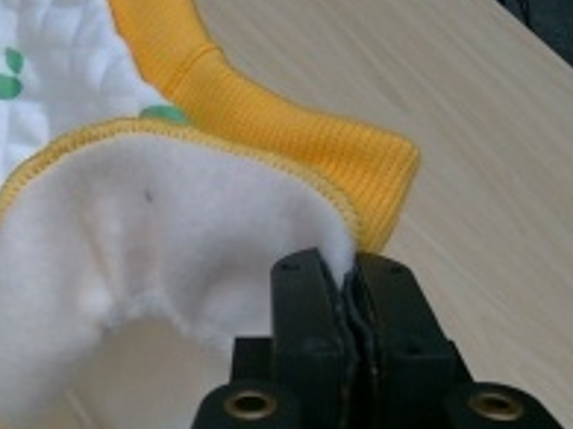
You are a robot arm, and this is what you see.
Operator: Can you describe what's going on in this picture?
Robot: A black gripper is closed near the edge of a piece of white clothing with ribbed yellow trim and a few green printed shapes. The cloth is lying on a pale surface with a wood-like grain, and its soft, plain white inner side is partly showing.
Operator: whether point (x=357, y=86) is farther from the viewer than point (x=33, y=274)
Answer in JSON.
Robot: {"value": true}
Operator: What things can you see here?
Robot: A white and yellow garment, a black gripper, a pale wood-look surface.
Operator: the garment at pixel (x=142, y=227) further than 4 cm from cam
Answer in JSON.
Robot: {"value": true}
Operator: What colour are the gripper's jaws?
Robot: The gripper's jaws are black.
